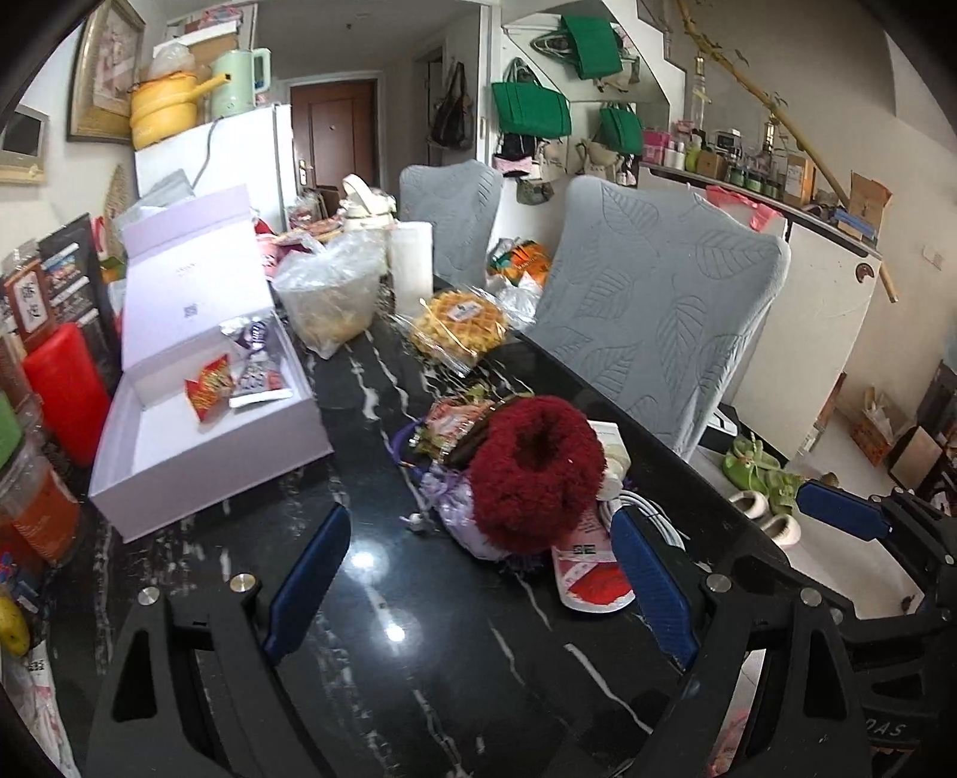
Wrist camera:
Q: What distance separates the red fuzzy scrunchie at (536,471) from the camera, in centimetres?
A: Around 19.4cm
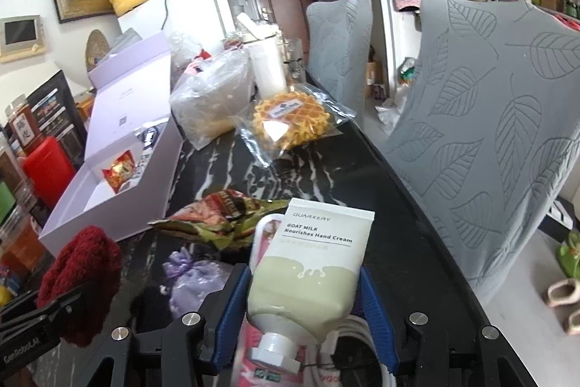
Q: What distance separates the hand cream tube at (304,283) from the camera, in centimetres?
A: Around 10.4cm
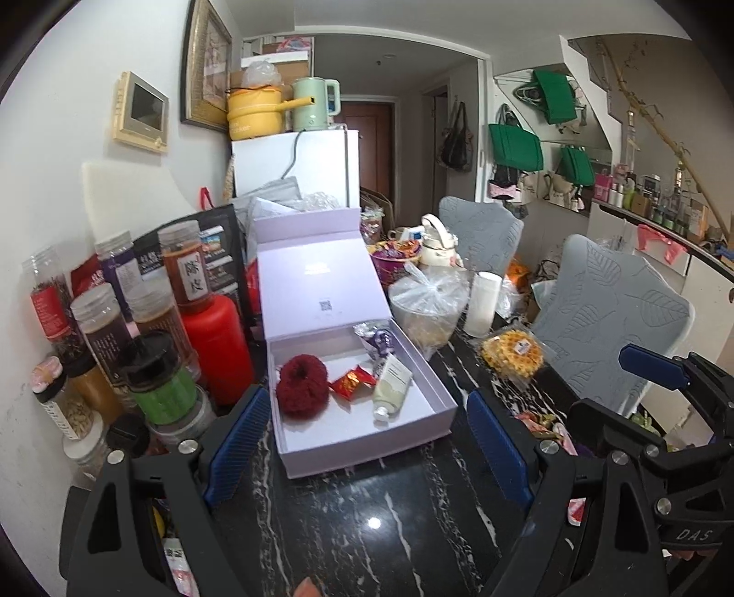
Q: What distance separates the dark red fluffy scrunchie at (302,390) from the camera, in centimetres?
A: Around 36.2cm
